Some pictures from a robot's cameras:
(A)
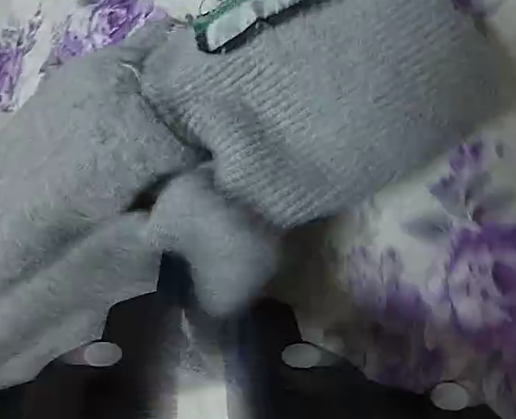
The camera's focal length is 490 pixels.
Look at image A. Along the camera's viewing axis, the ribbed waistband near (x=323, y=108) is 0.10 m out.
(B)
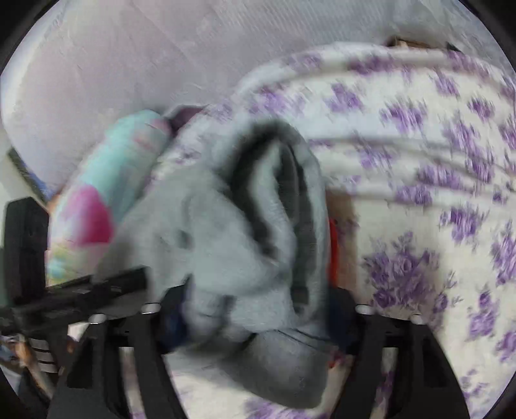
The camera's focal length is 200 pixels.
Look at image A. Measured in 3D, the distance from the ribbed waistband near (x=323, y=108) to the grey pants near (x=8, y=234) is 0.08 m.
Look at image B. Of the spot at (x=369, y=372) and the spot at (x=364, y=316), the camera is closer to the spot at (x=369, y=372).
